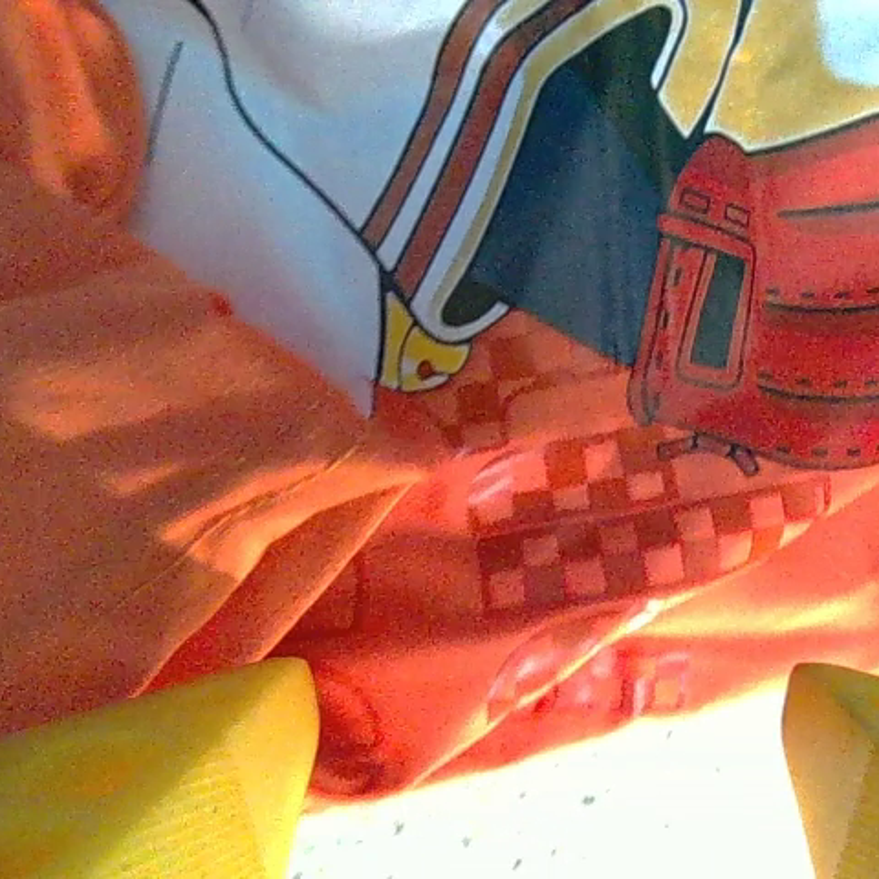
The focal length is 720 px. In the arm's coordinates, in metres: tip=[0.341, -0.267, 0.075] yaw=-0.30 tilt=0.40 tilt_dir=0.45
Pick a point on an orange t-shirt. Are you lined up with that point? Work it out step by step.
Orange t-shirt: pixel (711, 394)
Where the gripper would land: (491, 596)
Gap right in the picture ≈ 0.042 m
Gap up in the picture ≈ 0.033 m
Picture right, in the arm's axes = (cos(yaw), sin(yaw)) = (cos(-0.30), sin(-0.30)) = (0.955, -0.296)
Picture up, in the arm's axes = (-sin(yaw), cos(yaw)) = (0.296, 0.955)
Move = gap right · picture right + gap up · picture up = 0.042 · (0.955, -0.296) + 0.033 · (0.296, 0.955) = (0.050, 0.019) m
Target = tip + move = (0.341, -0.267) + (0.050, 0.019) = (0.391, -0.248) m
Length of the move = √(0.050² + 0.019²) = 0.053 m
Lined up (within 0.02 m)? 0.053 ≥ 0.02, so no
